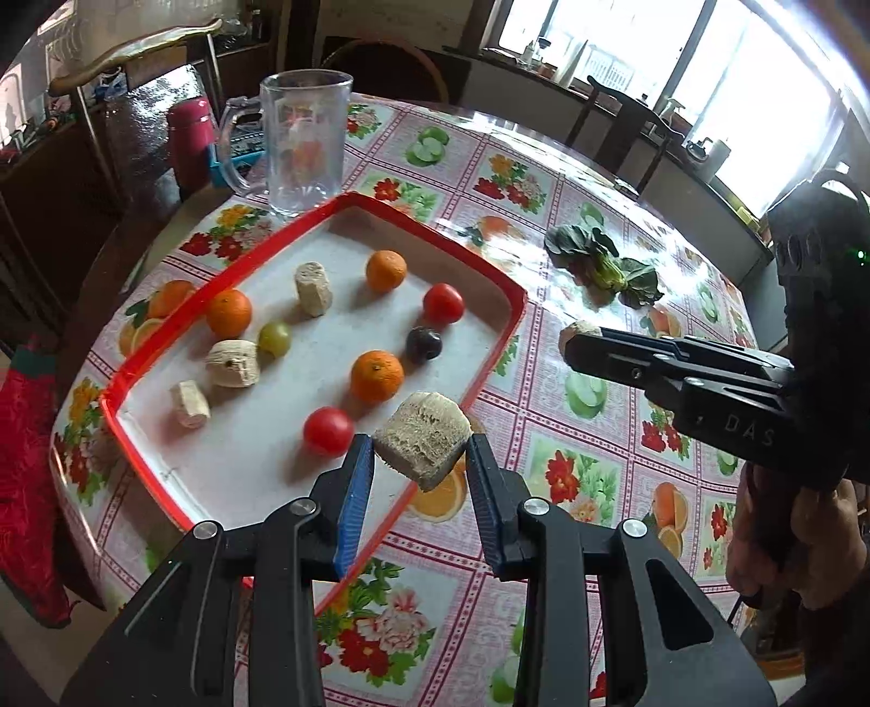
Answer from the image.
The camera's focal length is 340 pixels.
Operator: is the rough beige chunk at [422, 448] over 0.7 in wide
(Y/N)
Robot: Y
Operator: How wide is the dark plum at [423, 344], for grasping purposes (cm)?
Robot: 2.7 cm
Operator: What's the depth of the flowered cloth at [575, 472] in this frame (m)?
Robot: 0.238 m
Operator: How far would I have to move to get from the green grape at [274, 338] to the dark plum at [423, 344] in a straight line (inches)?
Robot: 4.2 in
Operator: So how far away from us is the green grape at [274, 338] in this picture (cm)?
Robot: 21.6 cm
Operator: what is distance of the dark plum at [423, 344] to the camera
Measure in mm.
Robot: 240 mm
